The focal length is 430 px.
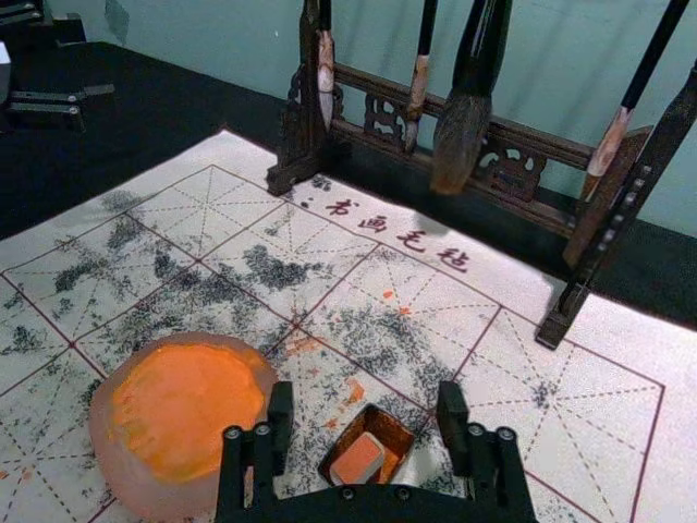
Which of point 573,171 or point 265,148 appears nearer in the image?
point 573,171

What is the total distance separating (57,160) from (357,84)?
1.031 ft

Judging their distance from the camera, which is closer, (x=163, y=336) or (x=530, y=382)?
(x=530, y=382)

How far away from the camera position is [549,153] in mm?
252

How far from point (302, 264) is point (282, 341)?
71 millimetres

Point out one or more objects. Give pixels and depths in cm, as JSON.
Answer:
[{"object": "orange-ended block", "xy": [355, 462], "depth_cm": 14.3}, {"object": "small box", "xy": [378, 420], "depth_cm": 19.3}]

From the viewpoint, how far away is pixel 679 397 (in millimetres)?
243

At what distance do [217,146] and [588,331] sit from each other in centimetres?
37.5

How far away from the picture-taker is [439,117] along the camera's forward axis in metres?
0.263

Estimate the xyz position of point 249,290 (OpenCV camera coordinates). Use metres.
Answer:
(-0.067, 0.020, 0.302)

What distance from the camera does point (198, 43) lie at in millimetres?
568

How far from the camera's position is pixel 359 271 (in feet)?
1.026

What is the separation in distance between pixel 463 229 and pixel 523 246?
4.8 cm

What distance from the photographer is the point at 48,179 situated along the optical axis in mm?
399

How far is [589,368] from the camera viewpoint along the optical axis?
25.7cm

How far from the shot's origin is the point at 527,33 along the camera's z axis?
0.342 meters

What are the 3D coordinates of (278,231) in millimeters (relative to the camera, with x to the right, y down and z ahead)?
(-55, -24, 348)

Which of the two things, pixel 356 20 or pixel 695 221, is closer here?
pixel 695 221
